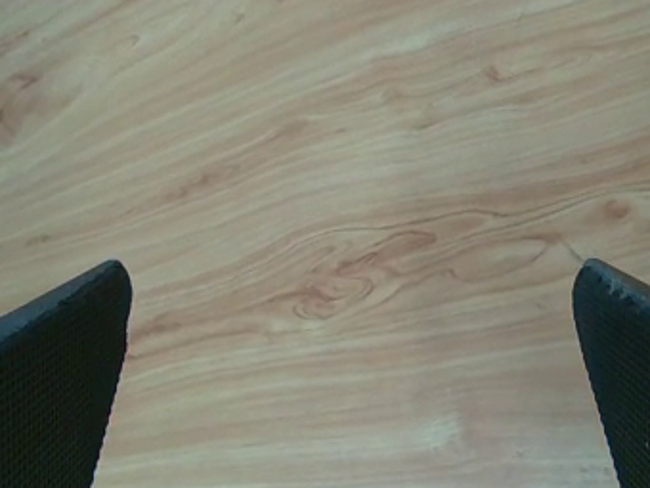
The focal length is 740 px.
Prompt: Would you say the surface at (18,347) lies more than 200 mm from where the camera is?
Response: no

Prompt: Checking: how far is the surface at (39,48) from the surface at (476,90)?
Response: 357 mm

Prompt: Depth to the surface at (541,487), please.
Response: 287 mm

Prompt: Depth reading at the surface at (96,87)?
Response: 493 mm

